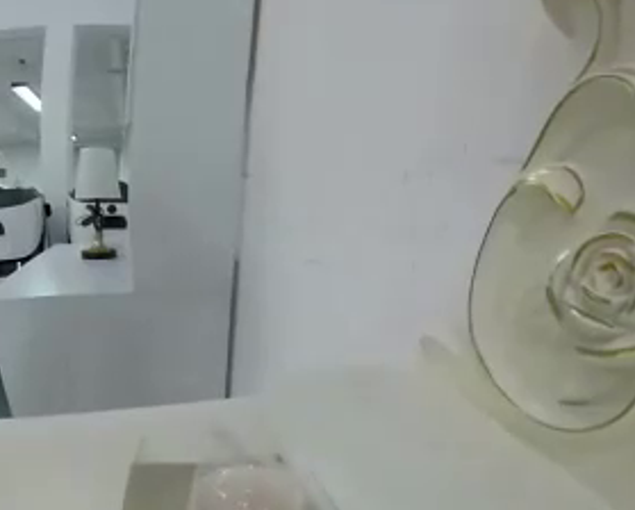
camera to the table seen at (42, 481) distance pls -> 16 cm
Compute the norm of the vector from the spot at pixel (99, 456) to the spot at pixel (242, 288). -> 62 cm
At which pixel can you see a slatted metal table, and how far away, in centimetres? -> I don't see any slatted metal table in this image.
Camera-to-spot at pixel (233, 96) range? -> 77 cm
